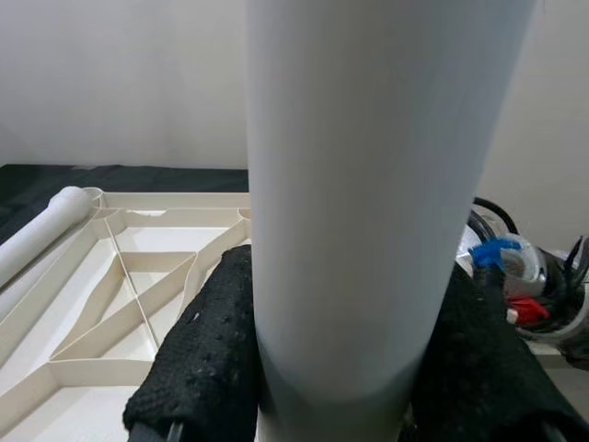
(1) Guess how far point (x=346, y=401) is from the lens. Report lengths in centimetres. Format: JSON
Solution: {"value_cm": 6.1}
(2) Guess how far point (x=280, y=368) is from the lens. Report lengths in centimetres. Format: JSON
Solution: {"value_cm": 6.2}
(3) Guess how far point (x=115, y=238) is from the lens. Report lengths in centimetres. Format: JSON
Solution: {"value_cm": 50.0}
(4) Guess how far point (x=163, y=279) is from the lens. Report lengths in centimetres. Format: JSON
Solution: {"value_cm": 41.3}
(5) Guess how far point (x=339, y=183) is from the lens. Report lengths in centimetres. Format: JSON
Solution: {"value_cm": 6.2}
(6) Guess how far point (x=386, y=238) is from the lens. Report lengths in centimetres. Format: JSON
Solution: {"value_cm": 6.4}
